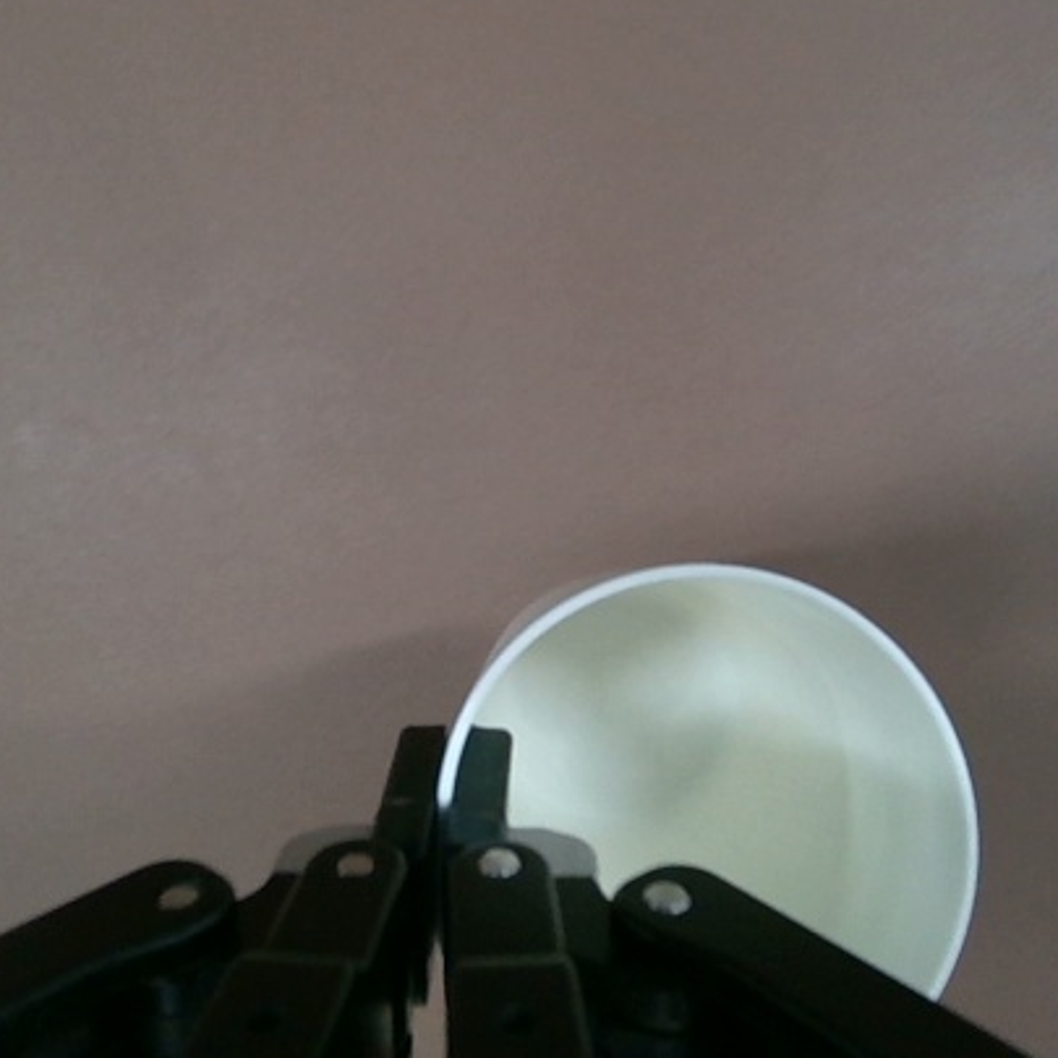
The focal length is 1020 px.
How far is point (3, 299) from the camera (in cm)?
29.4
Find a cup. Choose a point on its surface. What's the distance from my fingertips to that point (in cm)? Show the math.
Where the fingertips would meet: at (451, 825), depth ≈ 16.4 cm
Cup: at (719, 719), depth ≈ 21.0 cm
Forward = object depth − fingertip depth = 21.0 − 16.4 = 4.6 cm
Right of the fingertips ≈ 5.3 cm
Down from the fingertips ≈ -0.5 cm
Straight-line distance = √(forward² + right² + down²) = √(4.6² + 5.3² + (-0.5)²) = 7.0 cm
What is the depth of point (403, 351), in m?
0.289
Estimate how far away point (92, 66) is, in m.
0.296
